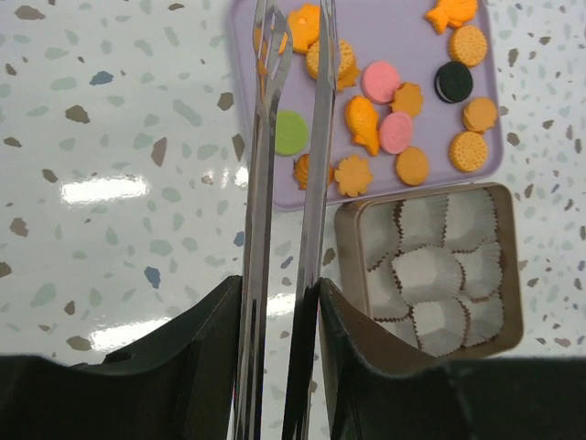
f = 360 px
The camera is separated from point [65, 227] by 12.3 inches.
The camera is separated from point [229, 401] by 4.4 inches.
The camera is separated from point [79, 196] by 12.3 inches.
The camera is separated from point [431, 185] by 15.7 inches.
